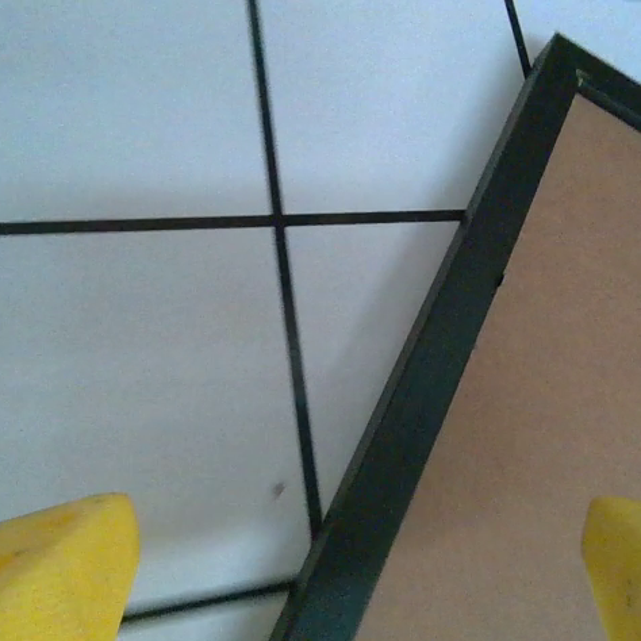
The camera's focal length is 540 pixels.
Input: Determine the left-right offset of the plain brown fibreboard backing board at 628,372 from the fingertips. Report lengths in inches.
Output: The left-right offset of the plain brown fibreboard backing board at 628,372 with respect to the end effector is 3.5 inches right.
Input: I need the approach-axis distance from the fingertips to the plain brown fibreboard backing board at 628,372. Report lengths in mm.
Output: The along-axis distance from the fingertips to the plain brown fibreboard backing board at 628,372 works out to 81 millimeters.
